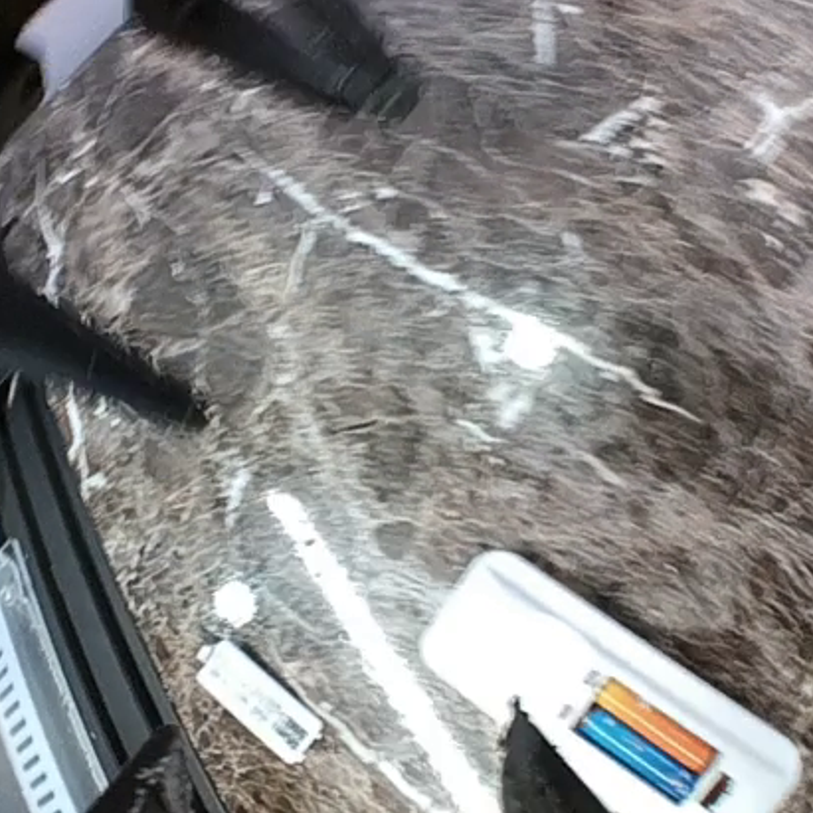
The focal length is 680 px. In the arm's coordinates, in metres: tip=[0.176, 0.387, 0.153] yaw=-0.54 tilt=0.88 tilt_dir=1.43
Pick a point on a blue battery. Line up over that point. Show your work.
Blue battery: pixel (602, 728)
Going straight down, the gripper lands at: (514, 694)
Offset right in the image ~ 0.027 m
Offset up in the image ~ -0.013 m
Image right, in the arm's axes = (cos(yaw), sin(yaw)) = (cos(-0.54), sin(-0.54)) = (0.858, -0.514)
Image up, in the arm's axes = (-sin(yaw), cos(yaw)) = (0.514, 0.858)
Move = offset right * image right + offset up * image up = 0.027 * (0.858, -0.514) + (-0.013) * (0.514, 0.858) = (0.016, -0.025) m
New position = tip + move = (0.176, 0.387) + (0.016, -0.025) = (0.192, 0.362) m
Length of the move = sqrt(0.016**2 + (-0.025)**2) = 0.030 m
Lined up before moving (within 0.02 m)? 0.030 >= 0.02, so no
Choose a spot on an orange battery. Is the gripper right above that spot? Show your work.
Orange battery: pixel (653, 726)
Going straight down, the gripper lands at: (514, 694)
Offset right in the image ~ 0.044 m
Offset up in the image ~ -0.013 m
Image right, in the arm's axes = (cos(yaw), sin(yaw)) = (cos(-0.54), sin(-0.54)) = (0.858, -0.514)
Image up, in the arm's axes = (-sin(yaw), cos(yaw)) = (0.514, 0.858)
Move = offset right * image right + offset up * image up = 0.044 * (0.858, -0.514) + (-0.013) * (0.514, 0.858) = (0.031, -0.034) m
New position = tip + move = (0.176, 0.387) + (0.031, -0.034) = (0.207, 0.353) m
Length of the move = sqrt(0.031**2 + (-0.034)**2) = 0.046 m
Lined up (within 0.02 m)? 0.046 >= 0.02, so no
